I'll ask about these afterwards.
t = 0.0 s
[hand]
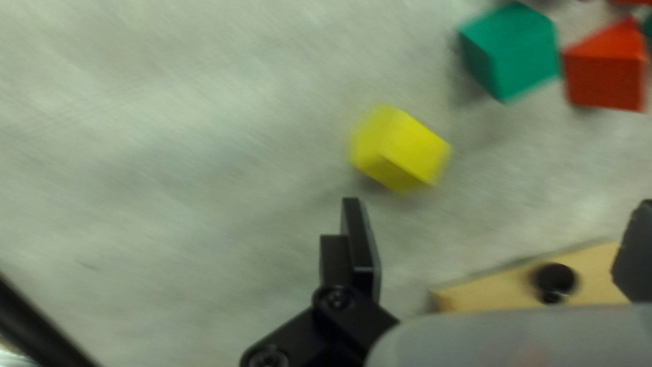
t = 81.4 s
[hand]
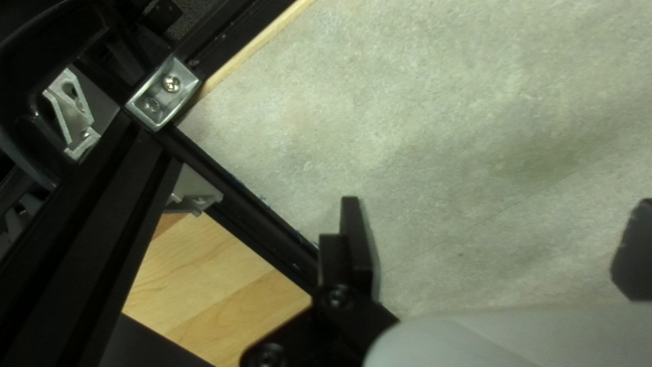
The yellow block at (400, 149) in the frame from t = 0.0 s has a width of 56 millimetres.
